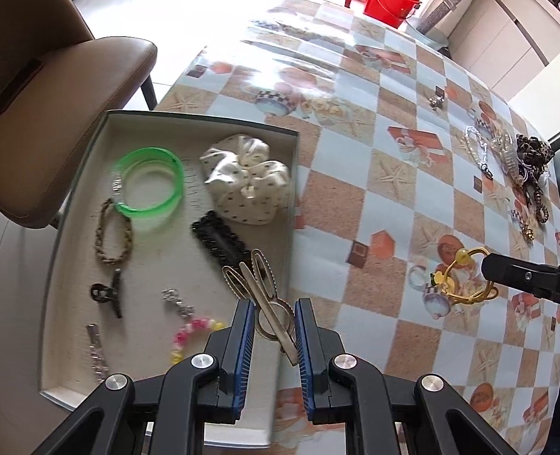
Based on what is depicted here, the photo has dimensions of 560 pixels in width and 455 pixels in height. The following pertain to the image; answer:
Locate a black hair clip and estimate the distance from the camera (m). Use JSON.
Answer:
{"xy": [217, 238], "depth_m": 0.250}

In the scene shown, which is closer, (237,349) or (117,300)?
(237,349)

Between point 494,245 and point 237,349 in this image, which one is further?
point 494,245

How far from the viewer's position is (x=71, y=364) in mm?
189

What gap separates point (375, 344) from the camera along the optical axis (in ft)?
0.83

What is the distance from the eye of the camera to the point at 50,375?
0.17 m

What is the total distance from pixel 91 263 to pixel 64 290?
3.9 cm

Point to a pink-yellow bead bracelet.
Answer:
(189,329)

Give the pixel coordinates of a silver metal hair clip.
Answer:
(258, 283)

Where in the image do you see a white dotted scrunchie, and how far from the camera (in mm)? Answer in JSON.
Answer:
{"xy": [247, 185], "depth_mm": 246}

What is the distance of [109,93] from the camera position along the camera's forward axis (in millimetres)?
438

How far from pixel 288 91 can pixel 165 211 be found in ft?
0.71

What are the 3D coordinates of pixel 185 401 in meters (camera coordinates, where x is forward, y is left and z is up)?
(0.059, 0.024, -0.044)

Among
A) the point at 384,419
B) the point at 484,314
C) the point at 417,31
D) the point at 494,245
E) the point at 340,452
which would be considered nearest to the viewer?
the point at 384,419

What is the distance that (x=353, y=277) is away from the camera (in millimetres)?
271

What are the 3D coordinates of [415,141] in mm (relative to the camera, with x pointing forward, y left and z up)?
(348, -188, 120)

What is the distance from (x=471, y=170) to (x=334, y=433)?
15.65 inches

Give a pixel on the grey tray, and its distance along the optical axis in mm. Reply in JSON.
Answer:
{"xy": [70, 215], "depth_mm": 211}

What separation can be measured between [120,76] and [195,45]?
0.83 metres

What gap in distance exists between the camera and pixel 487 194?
1.143 feet

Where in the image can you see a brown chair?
(10, 81)

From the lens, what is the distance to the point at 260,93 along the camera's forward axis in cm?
32.5

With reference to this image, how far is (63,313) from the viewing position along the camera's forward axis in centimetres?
19.7
